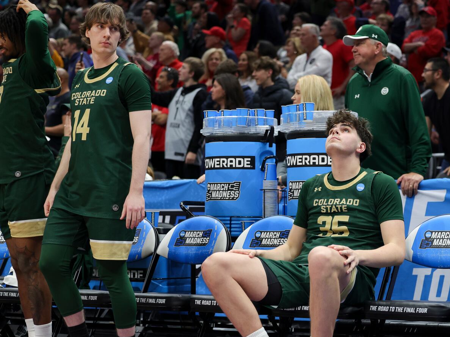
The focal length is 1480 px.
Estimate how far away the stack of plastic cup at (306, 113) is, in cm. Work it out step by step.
Opposite edges: (306, 102), (306, 121)
Real span: about 13.2 cm
Apparent span = 121 - 102 = 19 px
Distance from the camera = focal length * real span / apparent span = 1480 * 13.2 / 19 = 1028.2 cm
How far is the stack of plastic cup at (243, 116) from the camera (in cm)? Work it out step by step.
Opposite edges: (242, 108), (242, 125)
Real span: about 12.9 cm
Apparent span = 125 - 108 = 17 px
Distance from the camera = focal length * real span / apparent span = 1480 * 12.9 / 17 = 1123.1 cm
